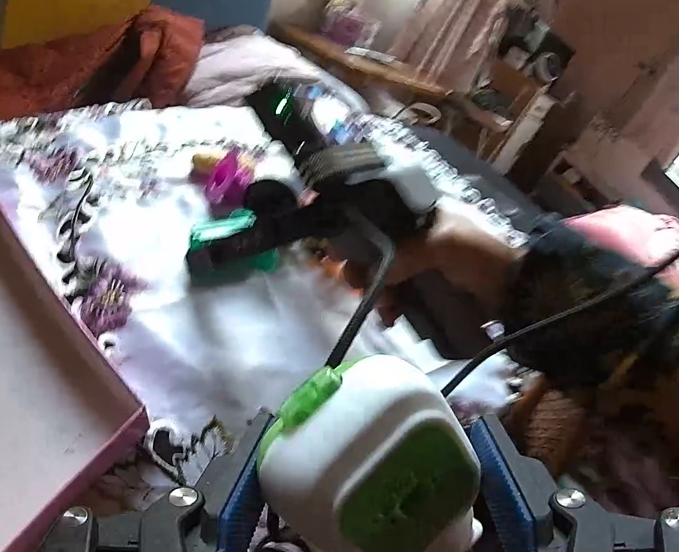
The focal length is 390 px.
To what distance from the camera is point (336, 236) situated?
0.721 feet

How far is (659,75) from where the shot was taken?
1929 mm

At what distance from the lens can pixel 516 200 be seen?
783 millimetres

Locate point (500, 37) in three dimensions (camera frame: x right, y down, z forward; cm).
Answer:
(78.2, -125.5, 162.5)

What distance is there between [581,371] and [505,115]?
211.1 cm

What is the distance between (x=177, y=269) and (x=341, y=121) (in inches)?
6.60

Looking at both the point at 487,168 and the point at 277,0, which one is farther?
the point at 277,0

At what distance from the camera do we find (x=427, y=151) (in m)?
0.743

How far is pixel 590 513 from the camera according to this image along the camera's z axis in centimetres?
5.9

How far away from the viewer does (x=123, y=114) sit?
0.447 meters

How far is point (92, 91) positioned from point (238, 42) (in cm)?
41.0

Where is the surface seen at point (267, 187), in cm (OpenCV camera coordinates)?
(-6.7, -8.2, 35.3)

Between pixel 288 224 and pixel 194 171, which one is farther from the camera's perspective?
pixel 194 171

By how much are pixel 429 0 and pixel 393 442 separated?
1.919 meters

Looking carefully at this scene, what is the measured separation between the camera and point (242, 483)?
0.082 metres

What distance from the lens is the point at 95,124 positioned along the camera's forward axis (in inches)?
15.90

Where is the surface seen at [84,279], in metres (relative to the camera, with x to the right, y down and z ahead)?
(-0.195, -0.003, 0.253)

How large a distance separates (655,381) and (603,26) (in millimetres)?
3339

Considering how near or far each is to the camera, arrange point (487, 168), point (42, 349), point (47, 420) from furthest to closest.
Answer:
1. point (487, 168)
2. point (42, 349)
3. point (47, 420)

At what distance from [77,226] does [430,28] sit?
69.44 inches

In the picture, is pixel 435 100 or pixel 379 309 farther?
pixel 435 100

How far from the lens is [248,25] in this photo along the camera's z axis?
94.3 centimetres

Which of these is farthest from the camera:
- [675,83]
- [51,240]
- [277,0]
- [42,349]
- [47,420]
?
[675,83]
